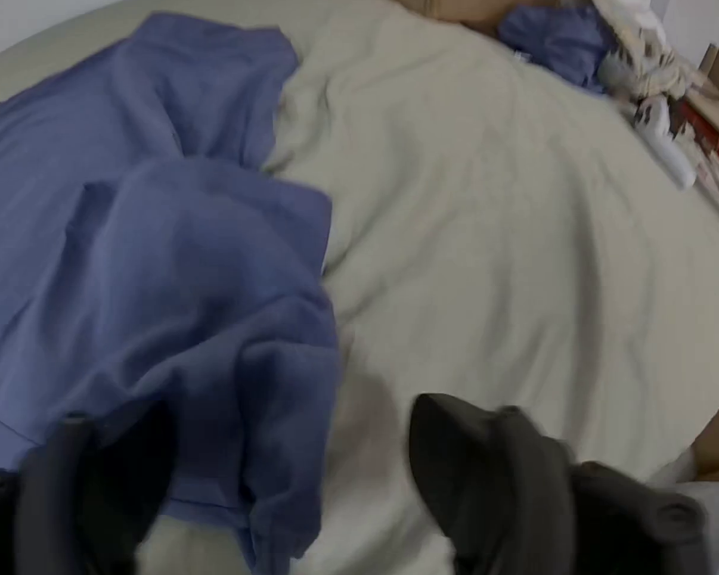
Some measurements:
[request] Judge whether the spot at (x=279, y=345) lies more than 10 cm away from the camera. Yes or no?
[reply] Yes
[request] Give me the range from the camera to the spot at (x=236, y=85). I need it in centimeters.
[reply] Around 24.3 cm
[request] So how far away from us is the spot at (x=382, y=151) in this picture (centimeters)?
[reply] Around 22.1 cm
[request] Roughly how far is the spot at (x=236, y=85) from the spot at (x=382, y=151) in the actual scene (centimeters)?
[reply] Around 14.5 cm
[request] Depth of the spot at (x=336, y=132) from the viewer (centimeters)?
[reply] Around 22.7 cm
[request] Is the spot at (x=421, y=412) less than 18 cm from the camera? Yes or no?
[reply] Yes
